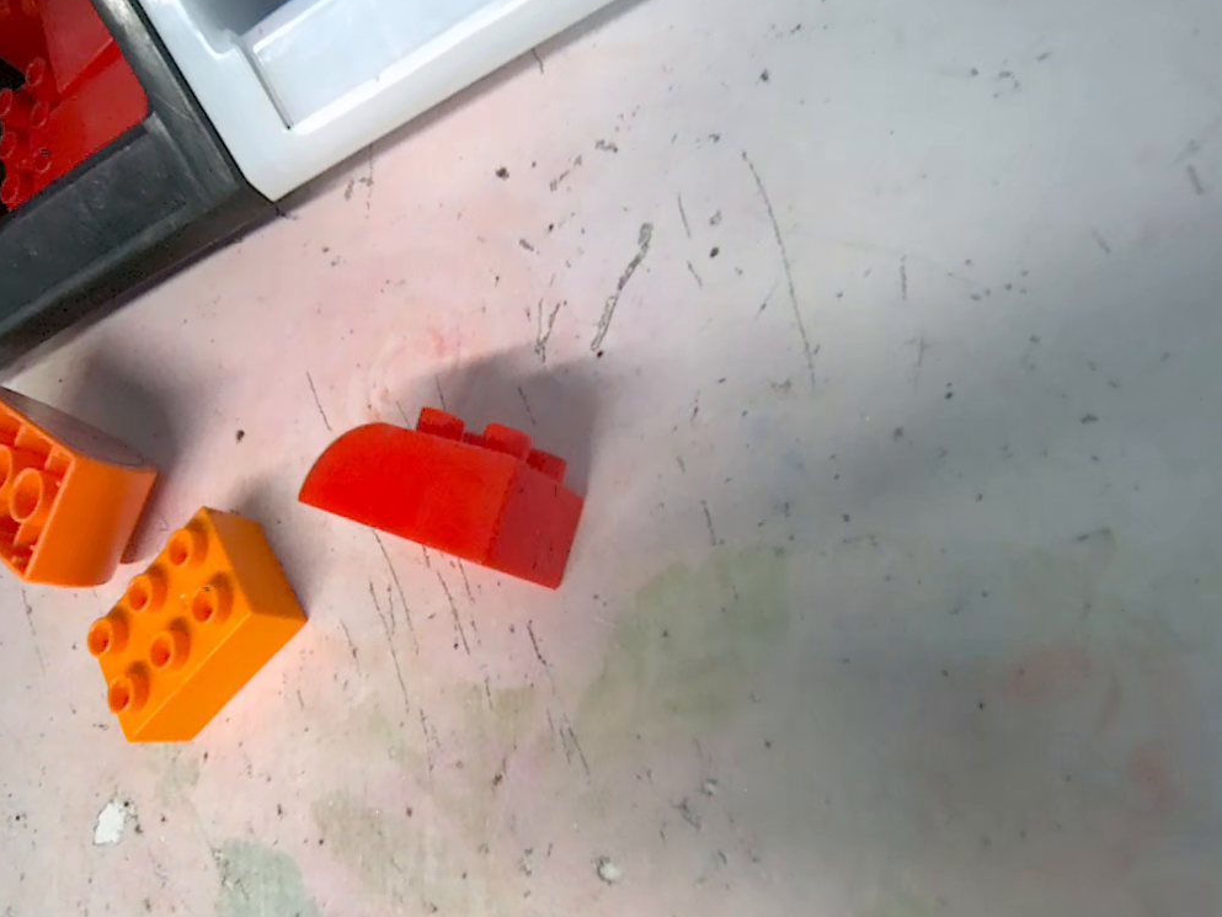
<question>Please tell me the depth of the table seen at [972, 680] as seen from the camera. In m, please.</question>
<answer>0.138 m</answer>
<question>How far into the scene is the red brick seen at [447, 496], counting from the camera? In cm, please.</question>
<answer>15.6 cm</answer>
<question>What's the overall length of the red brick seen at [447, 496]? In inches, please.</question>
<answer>2.1 in</answer>
